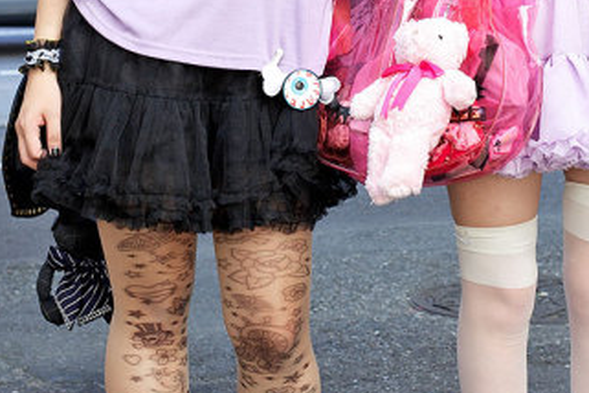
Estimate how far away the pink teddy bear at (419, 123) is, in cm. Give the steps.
Edge pixels: (465, 25), (366, 190)
True size ≈ 31.2 cm
Size in pixels = √((465 − 366)² + (190 − 25)²) = 192 px
Focal length ≈ 1650 px
Distance from the camera = focal length × true size / size in pixels = 1650 × 31.2 / 192 = 268.1 cm
